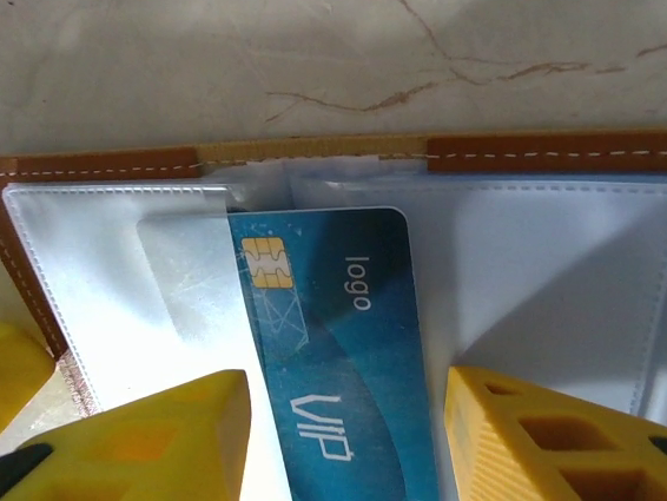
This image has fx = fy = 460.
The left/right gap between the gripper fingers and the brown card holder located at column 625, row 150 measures 1.7 inches right.
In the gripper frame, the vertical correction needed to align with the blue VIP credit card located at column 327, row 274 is 1.0 inches up.
